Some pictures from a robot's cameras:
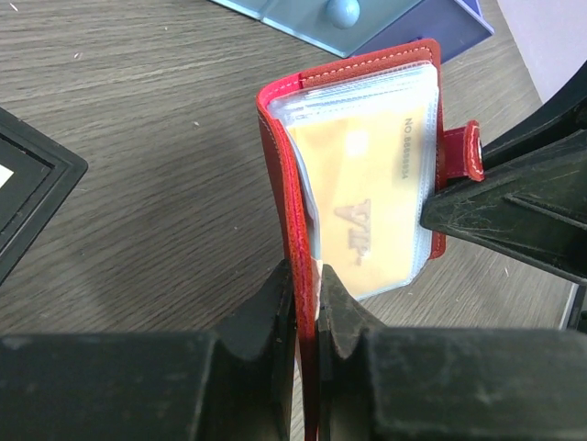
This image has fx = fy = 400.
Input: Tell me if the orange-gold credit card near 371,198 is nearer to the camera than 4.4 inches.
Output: No.
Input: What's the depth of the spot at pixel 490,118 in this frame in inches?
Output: 17.0 inches.
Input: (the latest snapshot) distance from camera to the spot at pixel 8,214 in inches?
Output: 4.7 inches.
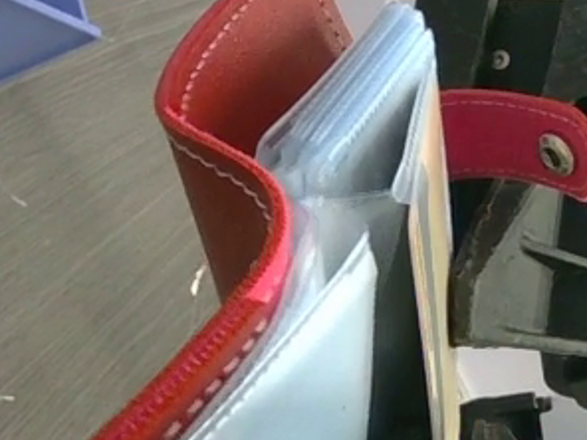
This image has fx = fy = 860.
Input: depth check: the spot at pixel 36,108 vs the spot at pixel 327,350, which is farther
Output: The spot at pixel 36,108.
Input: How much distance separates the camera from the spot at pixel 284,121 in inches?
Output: 4.7 inches.
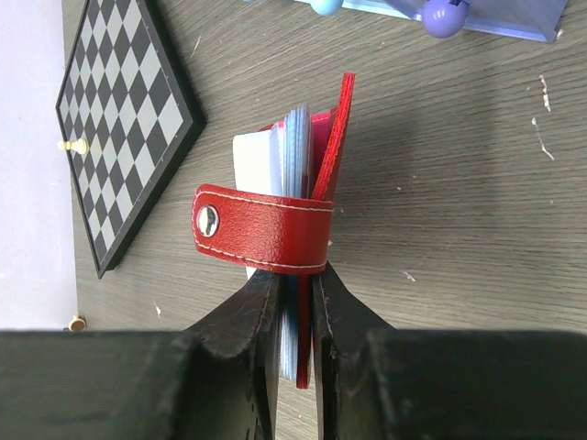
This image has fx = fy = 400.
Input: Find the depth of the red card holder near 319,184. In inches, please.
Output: 4.8 inches.
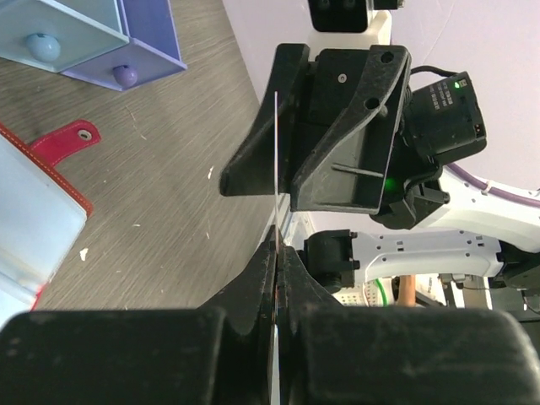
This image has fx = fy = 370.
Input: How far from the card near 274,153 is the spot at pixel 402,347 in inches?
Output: 7.4 inches.
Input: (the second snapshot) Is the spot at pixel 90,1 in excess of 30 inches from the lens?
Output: No.
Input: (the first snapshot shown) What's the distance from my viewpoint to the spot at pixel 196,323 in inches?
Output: 6.5 inches.
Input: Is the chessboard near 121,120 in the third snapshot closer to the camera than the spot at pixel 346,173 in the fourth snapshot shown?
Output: No.
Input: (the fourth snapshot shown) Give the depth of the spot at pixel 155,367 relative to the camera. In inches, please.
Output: 1.2 inches.
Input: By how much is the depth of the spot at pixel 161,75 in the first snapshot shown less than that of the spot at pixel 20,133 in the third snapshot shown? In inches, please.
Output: 19.8 inches.
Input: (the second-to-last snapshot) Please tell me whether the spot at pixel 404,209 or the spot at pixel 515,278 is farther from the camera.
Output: The spot at pixel 404,209.
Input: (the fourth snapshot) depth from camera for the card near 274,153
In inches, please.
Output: 8.4 inches.
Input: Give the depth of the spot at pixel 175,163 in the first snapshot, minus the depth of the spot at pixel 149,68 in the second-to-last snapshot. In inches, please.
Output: -9.0 inches.
